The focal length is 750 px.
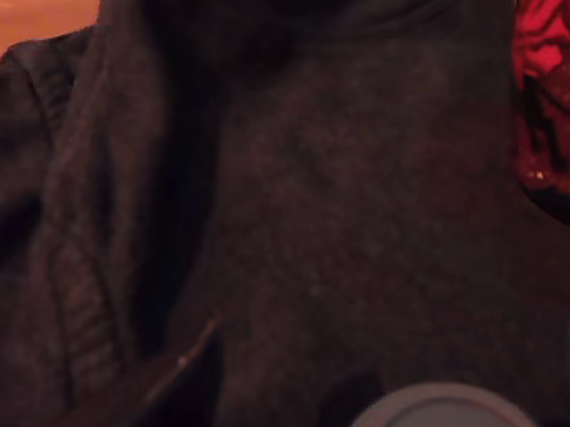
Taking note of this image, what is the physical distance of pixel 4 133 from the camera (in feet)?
0.76

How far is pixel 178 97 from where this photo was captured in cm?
23.2

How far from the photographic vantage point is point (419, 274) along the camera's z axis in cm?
18.8

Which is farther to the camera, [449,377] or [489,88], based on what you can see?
[489,88]

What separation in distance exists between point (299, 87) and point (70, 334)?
116 millimetres

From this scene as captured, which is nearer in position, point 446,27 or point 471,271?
point 471,271

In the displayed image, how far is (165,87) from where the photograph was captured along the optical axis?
0.739 feet

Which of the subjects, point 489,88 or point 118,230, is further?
point 489,88

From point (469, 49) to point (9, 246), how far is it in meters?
0.17

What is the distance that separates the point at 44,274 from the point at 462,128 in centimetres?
12.8

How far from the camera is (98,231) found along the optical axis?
195mm

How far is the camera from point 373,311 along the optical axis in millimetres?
179

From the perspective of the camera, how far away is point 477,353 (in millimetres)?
168

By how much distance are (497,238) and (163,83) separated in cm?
10.6

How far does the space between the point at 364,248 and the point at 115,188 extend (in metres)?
0.07

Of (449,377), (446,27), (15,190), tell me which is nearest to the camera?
(449,377)

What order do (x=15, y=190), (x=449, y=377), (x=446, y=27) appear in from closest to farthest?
(x=449, y=377) < (x=15, y=190) < (x=446, y=27)

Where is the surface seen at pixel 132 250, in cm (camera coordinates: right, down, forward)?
(-3.7, 0.9, 19.2)

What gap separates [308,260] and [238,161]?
0.04 meters

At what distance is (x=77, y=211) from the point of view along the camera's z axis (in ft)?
0.65

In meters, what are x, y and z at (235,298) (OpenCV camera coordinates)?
(-0.012, 0.020, 0.185)

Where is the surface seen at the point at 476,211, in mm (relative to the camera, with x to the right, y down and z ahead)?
(52, 0, 204)

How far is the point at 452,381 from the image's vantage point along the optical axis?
16.3 cm
